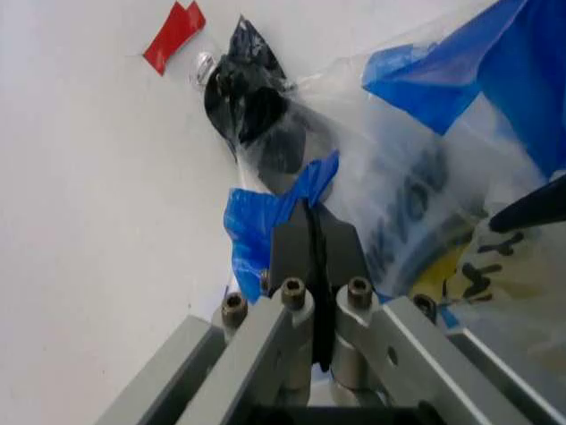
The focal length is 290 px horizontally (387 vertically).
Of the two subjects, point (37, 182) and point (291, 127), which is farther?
point (37, 182)

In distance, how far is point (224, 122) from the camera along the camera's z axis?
0.226 m

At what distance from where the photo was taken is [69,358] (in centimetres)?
25.6

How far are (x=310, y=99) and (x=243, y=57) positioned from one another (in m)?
0.062

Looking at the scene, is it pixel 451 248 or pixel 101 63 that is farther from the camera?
pixel 101 63

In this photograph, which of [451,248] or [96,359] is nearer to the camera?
[451,248]

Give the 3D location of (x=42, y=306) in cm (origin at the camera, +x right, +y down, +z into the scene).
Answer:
(-22.2, 6.5, 26.2)

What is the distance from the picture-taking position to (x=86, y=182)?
0.265 metres

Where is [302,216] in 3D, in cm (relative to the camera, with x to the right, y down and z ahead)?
(0.8, 0.1, 11.7)

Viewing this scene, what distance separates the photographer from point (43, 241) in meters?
0.266

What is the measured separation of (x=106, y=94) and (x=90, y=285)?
0.437 ft

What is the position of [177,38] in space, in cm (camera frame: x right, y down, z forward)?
(-9.7, -11.9, 26.3)

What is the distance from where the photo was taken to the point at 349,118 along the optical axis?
222 mm

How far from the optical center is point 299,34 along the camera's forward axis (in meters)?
0.250

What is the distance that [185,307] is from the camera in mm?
247

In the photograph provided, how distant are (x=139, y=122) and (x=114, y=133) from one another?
2.5cm

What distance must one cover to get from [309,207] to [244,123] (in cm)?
11.1

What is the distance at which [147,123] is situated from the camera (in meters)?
0.261

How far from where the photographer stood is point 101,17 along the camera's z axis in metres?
0.273

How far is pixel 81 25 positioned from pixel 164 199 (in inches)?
6.13

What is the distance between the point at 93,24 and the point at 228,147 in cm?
16.4
